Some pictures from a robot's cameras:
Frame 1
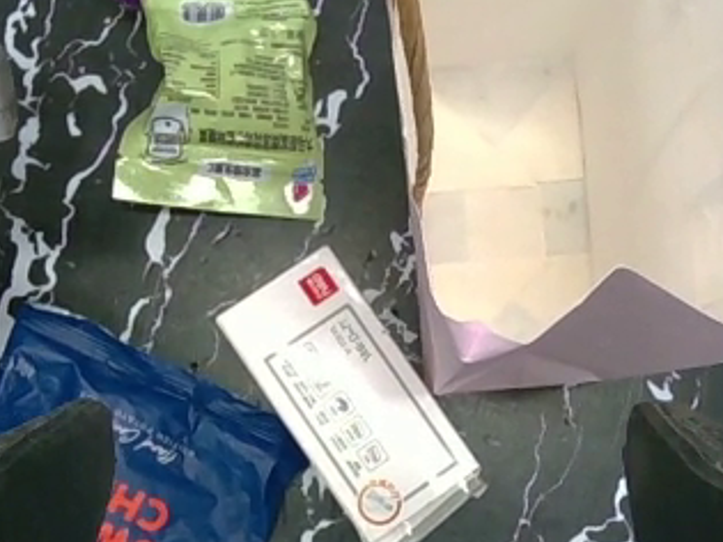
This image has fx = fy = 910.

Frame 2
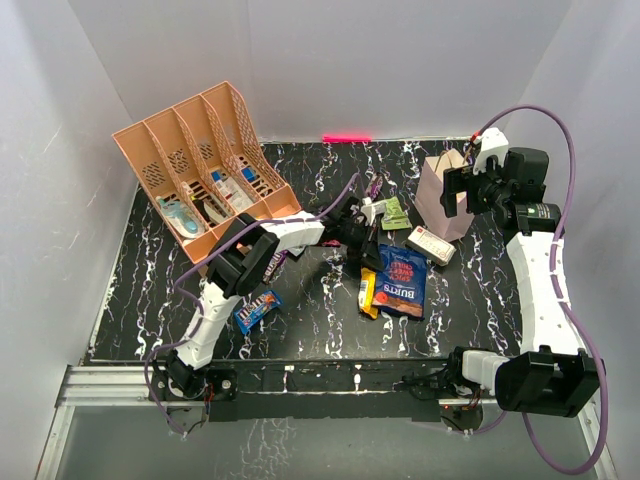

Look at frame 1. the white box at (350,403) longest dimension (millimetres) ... 119
